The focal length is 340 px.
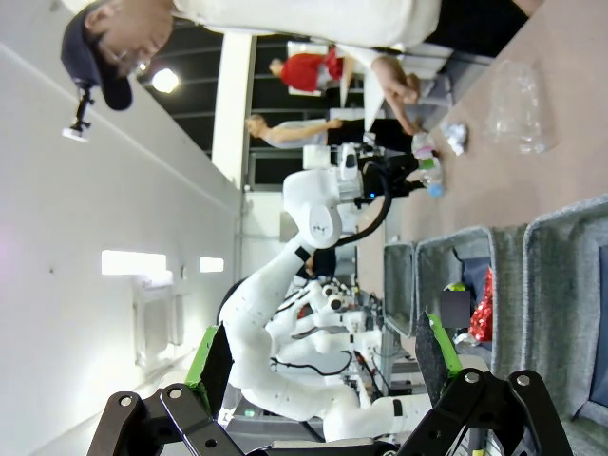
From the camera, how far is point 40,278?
1534 millimetres

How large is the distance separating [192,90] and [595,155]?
700.8cm

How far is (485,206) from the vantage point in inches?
21.45

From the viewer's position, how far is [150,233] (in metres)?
2.926

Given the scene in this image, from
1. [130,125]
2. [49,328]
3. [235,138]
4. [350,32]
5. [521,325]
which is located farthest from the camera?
[235,138]

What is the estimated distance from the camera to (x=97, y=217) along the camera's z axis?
213.0 cm

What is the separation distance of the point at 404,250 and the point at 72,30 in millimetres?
999

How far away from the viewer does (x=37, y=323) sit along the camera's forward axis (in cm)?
147.0

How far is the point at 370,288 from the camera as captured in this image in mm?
2262

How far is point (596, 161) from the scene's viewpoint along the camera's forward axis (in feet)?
0.872

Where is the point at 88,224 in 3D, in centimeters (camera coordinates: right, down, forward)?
(-142.4, -7.7, 202.3)

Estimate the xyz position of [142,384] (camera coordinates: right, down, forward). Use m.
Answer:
(-1.347, 1.252, 2.551)

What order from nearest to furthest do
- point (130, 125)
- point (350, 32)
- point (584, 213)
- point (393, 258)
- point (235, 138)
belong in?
1. point (584, 213)
2. point (350, 32)
3. point (393, 258)
4. point (130, 125)
5. point (235, 138)

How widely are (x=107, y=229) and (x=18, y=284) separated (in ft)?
3.121

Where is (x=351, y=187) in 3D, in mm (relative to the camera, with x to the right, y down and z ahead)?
(107, -105, 740)

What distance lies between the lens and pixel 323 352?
6.658ft

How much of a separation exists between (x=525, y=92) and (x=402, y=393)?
6.328 ft

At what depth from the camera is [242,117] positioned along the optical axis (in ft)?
20.115

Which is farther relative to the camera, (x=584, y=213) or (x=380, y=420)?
(x=380, y=420)

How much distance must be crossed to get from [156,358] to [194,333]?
96.3 centimetres

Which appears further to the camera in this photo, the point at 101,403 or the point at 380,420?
the point at 101,403

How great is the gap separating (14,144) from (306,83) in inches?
162.22

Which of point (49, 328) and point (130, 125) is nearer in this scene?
point (49, 328)
